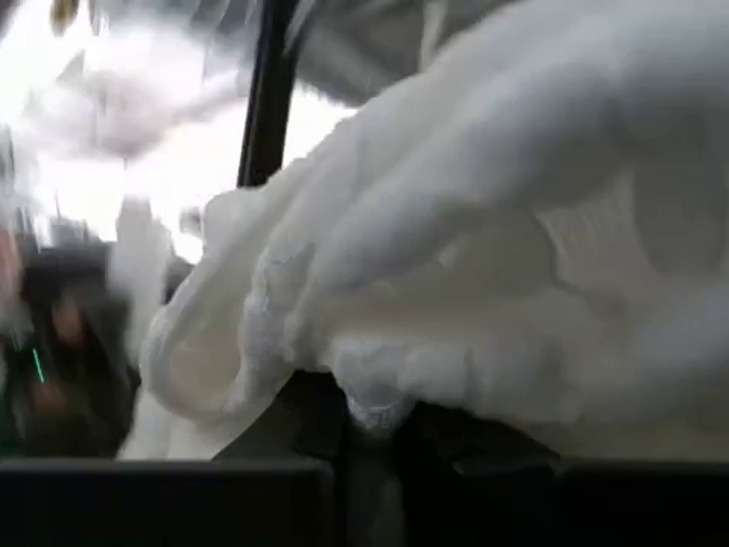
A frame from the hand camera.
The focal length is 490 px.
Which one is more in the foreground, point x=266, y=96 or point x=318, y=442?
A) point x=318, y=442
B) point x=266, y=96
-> A)
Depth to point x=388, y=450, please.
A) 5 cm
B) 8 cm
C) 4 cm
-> B)
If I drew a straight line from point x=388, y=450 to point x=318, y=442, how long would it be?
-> 2 cm
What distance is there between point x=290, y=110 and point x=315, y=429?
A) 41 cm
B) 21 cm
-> A)
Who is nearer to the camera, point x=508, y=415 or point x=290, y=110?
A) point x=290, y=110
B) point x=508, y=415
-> B)
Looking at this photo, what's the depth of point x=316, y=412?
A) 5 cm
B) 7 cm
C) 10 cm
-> B)
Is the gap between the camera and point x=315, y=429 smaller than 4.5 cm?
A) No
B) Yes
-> A)
